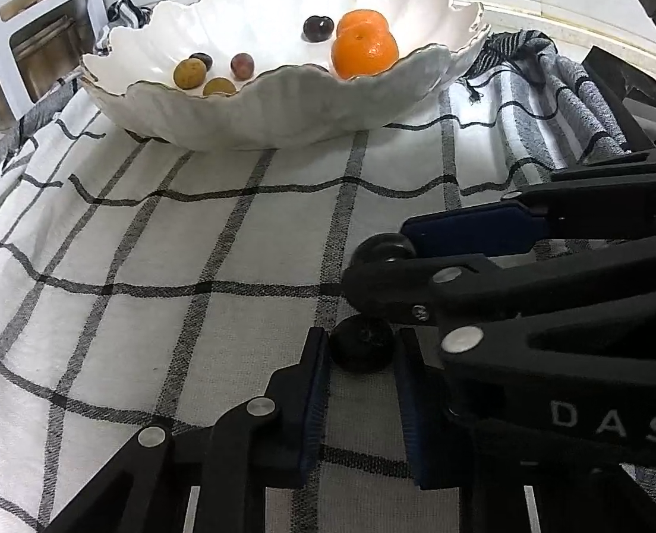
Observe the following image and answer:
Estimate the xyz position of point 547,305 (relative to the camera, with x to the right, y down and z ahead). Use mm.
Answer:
(40, 8, 58)

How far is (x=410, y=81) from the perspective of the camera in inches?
5.68

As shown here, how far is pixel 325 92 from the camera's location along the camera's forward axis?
5.19 inches

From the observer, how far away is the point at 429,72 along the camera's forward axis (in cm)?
14.4

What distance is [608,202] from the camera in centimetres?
8.8

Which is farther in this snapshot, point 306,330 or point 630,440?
point 306,330

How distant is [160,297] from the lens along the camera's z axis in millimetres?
148

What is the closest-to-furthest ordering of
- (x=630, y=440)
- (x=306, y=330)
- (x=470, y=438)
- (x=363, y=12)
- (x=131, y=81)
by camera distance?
(x=630, y=440), (x=470, y=438), (x=306, y=330), (x=131, y=81), (x=363, y=12)

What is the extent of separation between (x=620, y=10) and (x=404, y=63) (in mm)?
370

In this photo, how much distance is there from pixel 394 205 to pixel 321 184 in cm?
3.9

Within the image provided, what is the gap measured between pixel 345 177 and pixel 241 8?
245 mm

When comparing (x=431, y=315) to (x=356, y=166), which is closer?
(x=431, y=315)

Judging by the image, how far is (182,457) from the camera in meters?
0.068

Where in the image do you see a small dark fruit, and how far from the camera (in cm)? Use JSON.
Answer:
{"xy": [362, 344], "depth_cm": 11.9}

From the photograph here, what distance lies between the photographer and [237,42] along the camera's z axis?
0.929ft

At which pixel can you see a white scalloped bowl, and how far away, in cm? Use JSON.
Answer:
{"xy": [269, 121], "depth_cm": 14.9}

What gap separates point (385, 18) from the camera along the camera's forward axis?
0.249 meters

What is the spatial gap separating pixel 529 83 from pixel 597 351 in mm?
271

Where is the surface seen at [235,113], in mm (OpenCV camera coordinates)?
(-40, -63, 140)
